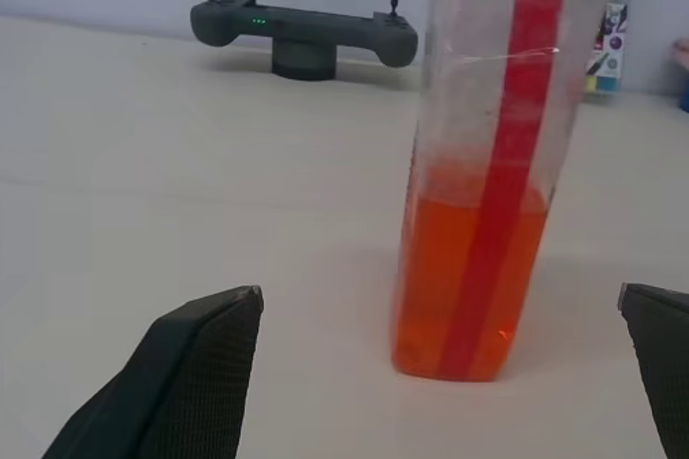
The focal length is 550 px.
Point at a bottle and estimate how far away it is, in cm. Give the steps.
Position in the image: (492, 156)
Opposite edges: (415, 129), (564, 159)
Apparent size = sqrt((564 - 415)**2 + (159 - 129)**2) = 152 px
Actual size ~ 4.3 cm
Distance from the camera = focal length * actual size / apparent size = 550 * 4.3 / 152 = 15.6 cm
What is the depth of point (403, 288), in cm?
17.7
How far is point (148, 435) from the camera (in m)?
0.060
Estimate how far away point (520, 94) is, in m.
0.143
